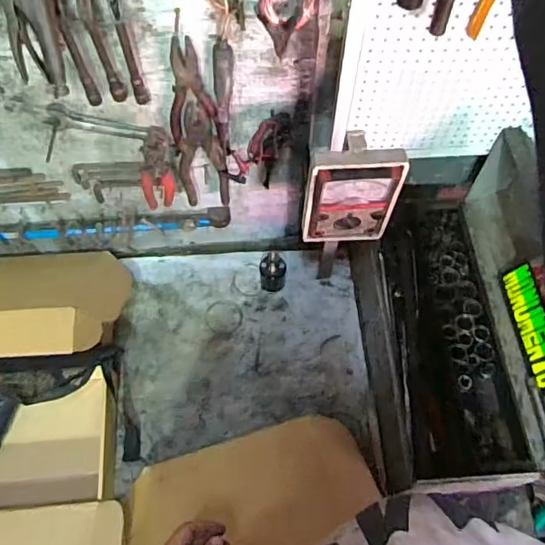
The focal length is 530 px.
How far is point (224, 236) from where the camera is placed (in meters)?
1.014

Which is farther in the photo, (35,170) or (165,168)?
(35,170)

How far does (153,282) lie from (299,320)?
296 mm

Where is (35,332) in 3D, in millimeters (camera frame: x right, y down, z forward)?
(-359, 91, 797)

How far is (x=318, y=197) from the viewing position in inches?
27.38

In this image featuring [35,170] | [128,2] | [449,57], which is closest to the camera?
[128,2]

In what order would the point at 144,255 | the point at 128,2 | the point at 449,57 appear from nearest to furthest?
the point at 128,2 < the point at 449,57 < the point at 144,255

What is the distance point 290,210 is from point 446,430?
44.9cm

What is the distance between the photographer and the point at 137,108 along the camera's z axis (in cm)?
71.4

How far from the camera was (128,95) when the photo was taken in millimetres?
678

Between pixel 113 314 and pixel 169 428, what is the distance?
21.7 cm

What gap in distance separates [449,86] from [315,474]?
579mm

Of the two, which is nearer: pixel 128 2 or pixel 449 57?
pixel 128 2

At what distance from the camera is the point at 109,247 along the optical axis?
978mm

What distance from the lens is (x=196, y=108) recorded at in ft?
2.271

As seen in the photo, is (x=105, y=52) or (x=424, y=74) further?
(x=424, y=74)

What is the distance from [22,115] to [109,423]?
48.3 centimetres

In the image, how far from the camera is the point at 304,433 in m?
0.787

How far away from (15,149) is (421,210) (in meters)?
0.686

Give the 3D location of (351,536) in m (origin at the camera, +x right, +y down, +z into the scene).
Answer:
(0.049, 0.165, 0.328)

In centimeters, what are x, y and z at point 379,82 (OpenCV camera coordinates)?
(14.6, -26.0, 72.1)

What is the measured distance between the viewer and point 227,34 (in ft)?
2.041

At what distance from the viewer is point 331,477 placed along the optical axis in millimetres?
770
